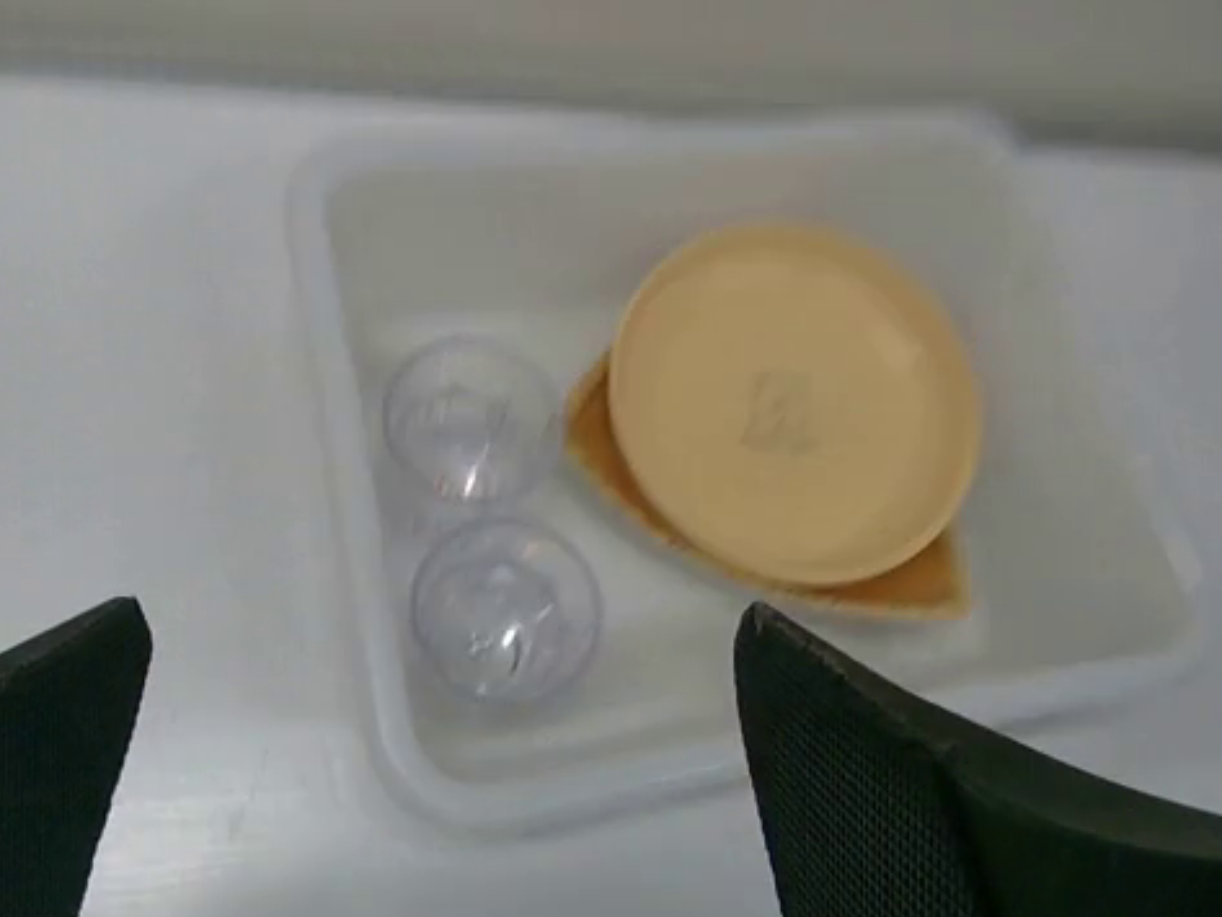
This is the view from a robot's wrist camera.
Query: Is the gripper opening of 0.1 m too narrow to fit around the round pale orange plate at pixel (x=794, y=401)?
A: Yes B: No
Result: A
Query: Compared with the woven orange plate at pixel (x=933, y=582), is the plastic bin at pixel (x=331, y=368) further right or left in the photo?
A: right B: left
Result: B
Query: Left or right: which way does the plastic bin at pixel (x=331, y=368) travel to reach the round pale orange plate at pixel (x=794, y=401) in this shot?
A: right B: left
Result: A
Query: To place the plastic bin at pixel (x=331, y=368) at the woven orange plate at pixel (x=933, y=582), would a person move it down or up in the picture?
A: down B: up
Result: A
